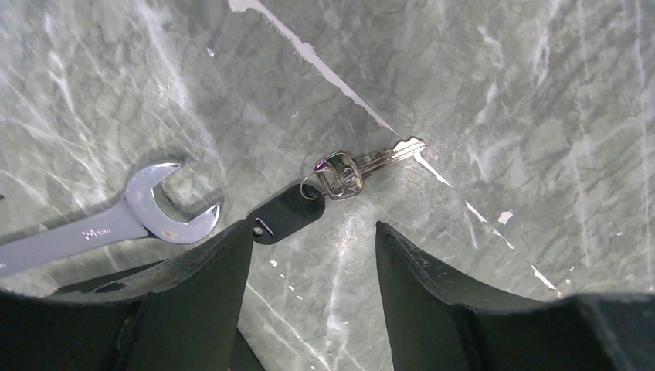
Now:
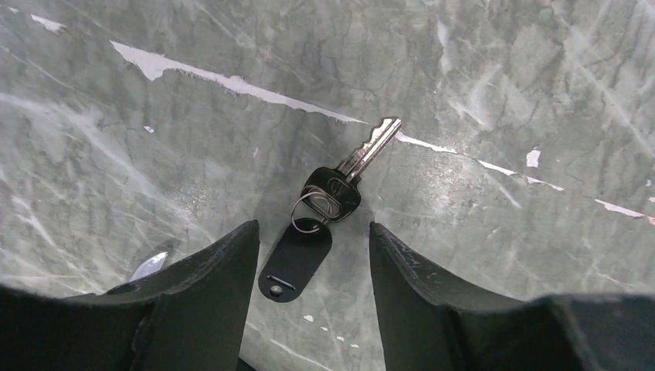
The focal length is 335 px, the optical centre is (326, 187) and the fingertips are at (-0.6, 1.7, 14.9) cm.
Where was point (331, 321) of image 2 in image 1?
[290, 272]
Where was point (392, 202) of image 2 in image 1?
[384, 203]
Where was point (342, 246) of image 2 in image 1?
[328, 219]
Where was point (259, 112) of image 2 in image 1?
[314, 84]
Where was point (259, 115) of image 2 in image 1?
[313, 86]
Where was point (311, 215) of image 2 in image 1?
[316, 186]
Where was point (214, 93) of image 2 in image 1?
[283, 50]
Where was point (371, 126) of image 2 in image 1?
[399, 138]
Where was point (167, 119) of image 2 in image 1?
[230, 51]
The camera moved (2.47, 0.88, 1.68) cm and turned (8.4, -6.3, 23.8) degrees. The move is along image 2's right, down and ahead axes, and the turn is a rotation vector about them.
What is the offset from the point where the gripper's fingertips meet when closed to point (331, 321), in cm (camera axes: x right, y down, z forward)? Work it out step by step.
In image 1: (290, 272)
Lens distortion: small
With the camera's turn undone = (290, 272) rotated by (-8.4, 6.3, -23.8) degrees = (375, 325)
Disparity in x = 375 - 331 = 44 px
Pixels from centre = 375 - 326 = 49 px
Depth = (focal length * move right - pixels from centre * move ahead) / disparity = (335 * 2.47 - 49 * 1.68) / 44 = (827.45 - 82.32) / 44 = 745.13 / 44 = 16.9 cm
Right of the camera = (x - centre x) * depth / focal length = (331 - 326) * 16.9 / 335 = 0.3 cm
Down from the camera = (y - centre y) * depth / focal length = (321 - 187) * 16.9 / 335 = 6.8 cm
From the fingertips = (right, down, depth) - fingertips = (0.3, 6.8, 16.9) - (-0.6, 1.7, 14.9) = (0.9, 5.1, 2.0) cm
Between the fingers? no
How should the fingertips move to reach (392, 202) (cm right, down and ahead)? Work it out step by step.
In image 1: (384, 203)
Lens distortion: small
With the camera's turn undone = (384, 203) rotated by (-8.4, 6.3, -23.8) degrees = (435, 219)
Disparity in x = 435 - 392 = 43 px
Pixels from centre = 435 - 326 = 109 px
Depth = (focal length * move right - pixels from centre * move ahead) / disparity = (335 * 2.47 - 109 * 1.68) / 43 = (827.45 - 183.12) / 43 = 644.33 / 43 = 15.0 cm
Right of the camera = (x - centre x) * depth / focal length = (392 - 326) * 15.0 / 335 = 3.0 cm
Down from the camera = (y - centre y) * depth / focal length = (202 - 187) * 15.0 / 335 = 0.7 cm
From the fingertips = (right, down, depth) - fingertips = (3.0, 0.7, 15.0) - (-0.6, 1.7, 14.9) = (3.6, -1.0, 0.1) cm
Between the fingers? maybe
